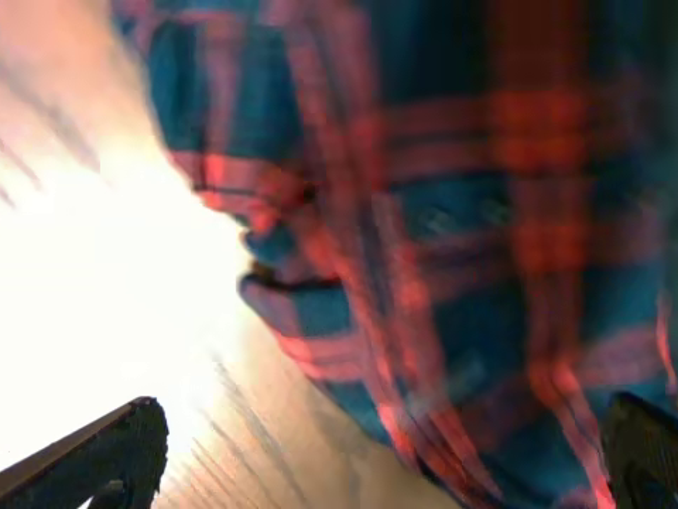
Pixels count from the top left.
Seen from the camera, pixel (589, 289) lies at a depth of 21 centimetres.
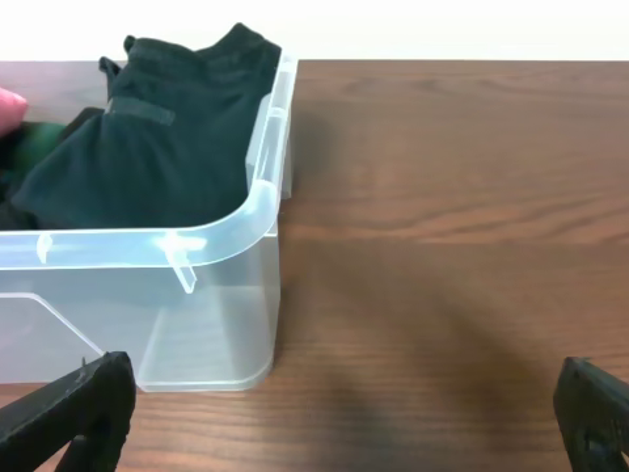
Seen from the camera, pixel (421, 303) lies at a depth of 27 centimetres.
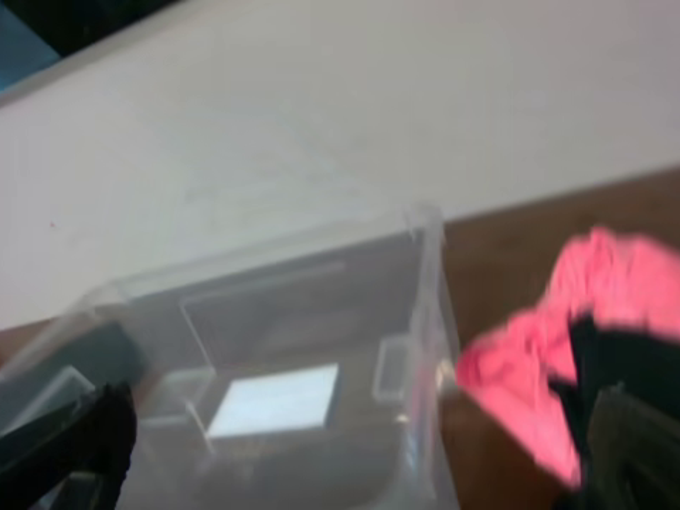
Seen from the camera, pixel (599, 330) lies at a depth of 30 centimetres.
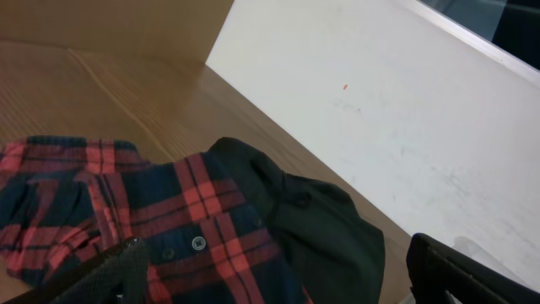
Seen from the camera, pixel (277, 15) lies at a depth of 62 centimetres.
